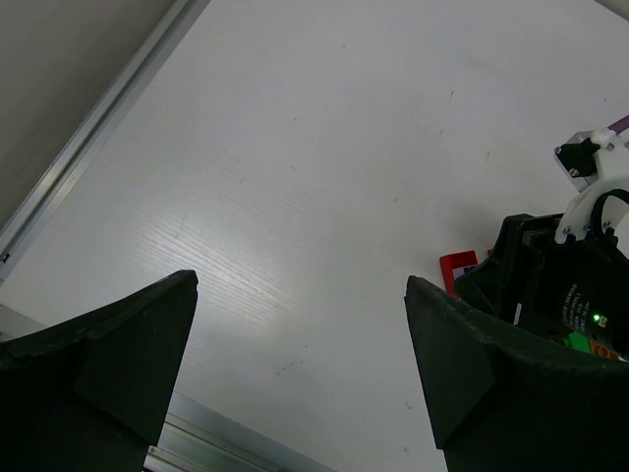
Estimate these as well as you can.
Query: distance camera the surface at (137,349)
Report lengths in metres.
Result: 0.102 m
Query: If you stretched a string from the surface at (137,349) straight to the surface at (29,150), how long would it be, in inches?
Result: 14.3 in
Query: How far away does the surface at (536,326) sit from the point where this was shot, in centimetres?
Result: 28.7 cm
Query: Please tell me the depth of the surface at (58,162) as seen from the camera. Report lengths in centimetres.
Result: 37.2 cm
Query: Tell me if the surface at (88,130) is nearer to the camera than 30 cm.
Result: No
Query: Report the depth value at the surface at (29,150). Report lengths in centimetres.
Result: 36.4 cm
